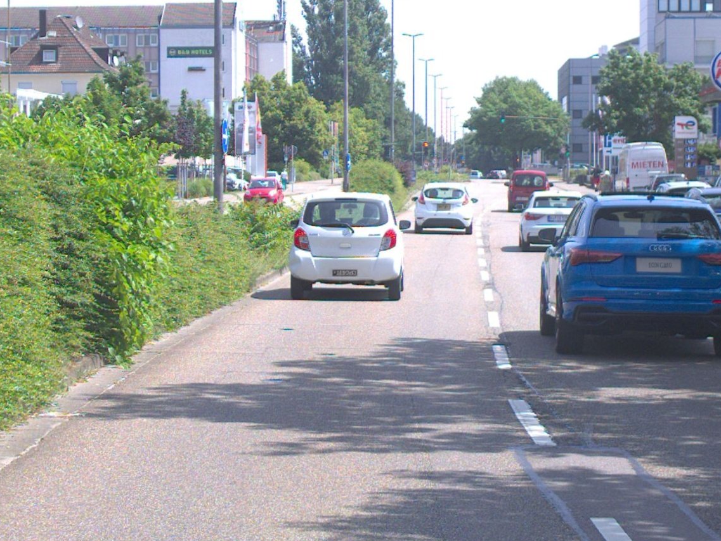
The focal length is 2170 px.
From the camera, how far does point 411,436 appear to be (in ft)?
47.3

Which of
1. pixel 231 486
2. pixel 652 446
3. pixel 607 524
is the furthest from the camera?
pixel 652 446

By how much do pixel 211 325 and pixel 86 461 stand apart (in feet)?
41.2

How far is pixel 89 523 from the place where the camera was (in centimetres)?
1042

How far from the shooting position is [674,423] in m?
15.7

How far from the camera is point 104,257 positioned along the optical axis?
18419 millimetres

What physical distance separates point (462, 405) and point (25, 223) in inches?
156

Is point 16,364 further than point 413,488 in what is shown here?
Yes

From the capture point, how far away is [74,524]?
10.4 meters

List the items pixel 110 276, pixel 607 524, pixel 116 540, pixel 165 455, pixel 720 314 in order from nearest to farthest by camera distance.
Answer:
pixel 116 540 → pixel 607 524 → pixel 165 455 → pixel 110 276 → pixel 720 314

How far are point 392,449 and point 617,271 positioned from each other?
274 inches

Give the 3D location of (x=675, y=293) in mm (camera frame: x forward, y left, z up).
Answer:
(20096, -2899, -214)

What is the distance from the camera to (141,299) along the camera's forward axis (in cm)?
1871

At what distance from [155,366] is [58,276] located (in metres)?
4.93

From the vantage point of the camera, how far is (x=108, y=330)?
19.0 meters

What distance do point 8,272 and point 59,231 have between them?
7.97 ft

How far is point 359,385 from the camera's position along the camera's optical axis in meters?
18.2

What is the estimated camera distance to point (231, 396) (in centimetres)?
1706

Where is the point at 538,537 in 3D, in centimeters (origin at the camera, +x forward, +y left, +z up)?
(1034, -84, -126)

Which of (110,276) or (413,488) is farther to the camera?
(110,276)

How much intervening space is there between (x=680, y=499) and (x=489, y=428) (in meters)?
3.31

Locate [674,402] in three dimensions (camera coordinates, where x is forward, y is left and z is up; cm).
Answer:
(1722, -247, -103)

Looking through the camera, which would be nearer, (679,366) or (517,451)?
(517,451)
